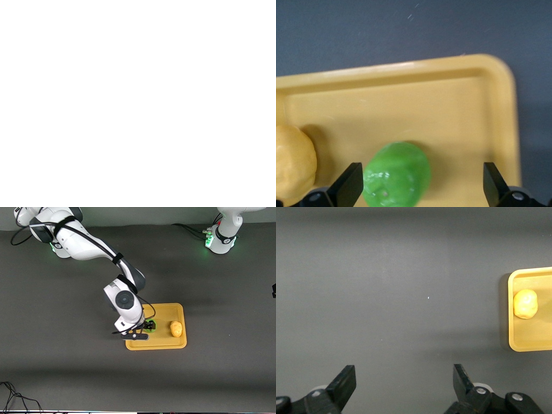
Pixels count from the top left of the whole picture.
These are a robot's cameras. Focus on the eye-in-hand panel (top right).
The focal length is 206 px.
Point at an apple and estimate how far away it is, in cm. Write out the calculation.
Position in the image: (396, 179)
Endpoints: (370, 161), (420, 196)
Apparent size = √((420 - 370)² + (196 - 161)²) = 61 px
Real size ≈ 6.5 cm
Depth = focal length × real size / apparent size = 206 × 6.5 / 61 = 22.0 cm
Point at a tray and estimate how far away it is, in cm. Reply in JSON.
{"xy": [463, 102], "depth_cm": 25.3}
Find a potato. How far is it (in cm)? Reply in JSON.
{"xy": [287, 163], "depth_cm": 23.6}
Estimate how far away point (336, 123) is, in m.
0.281
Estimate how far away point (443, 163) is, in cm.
26.6
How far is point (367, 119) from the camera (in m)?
0.274
